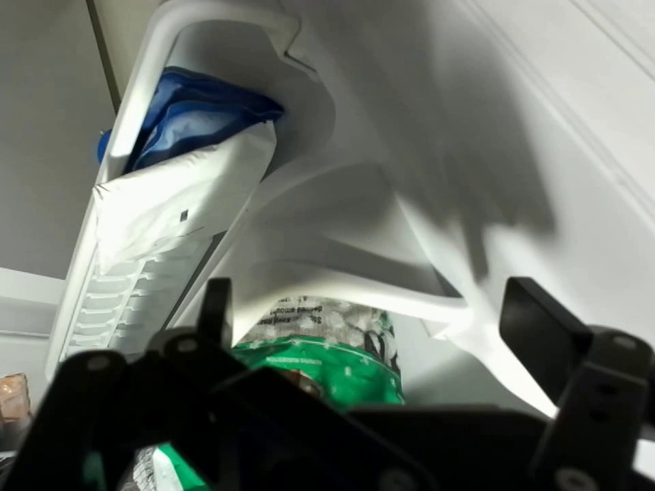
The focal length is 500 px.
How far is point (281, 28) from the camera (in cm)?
28.1
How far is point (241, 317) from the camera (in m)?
0.18
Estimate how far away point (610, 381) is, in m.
0.10
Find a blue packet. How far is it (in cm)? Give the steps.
Location: (205, 112)
Edges: (180, 67), (206, 146)
Apparent size = sqrt((206 - 180)^2 + (146 - 67)^2) = 83 px
True size: about 5.6 cm
Depth = focal length * true size / apparent size = 500 * 5.6 / 83 = 33.7 cm
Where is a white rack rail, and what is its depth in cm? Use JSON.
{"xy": [340, 286], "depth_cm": 18.3}
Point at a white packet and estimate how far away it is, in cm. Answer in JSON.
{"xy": [190, 187], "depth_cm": 35.2}
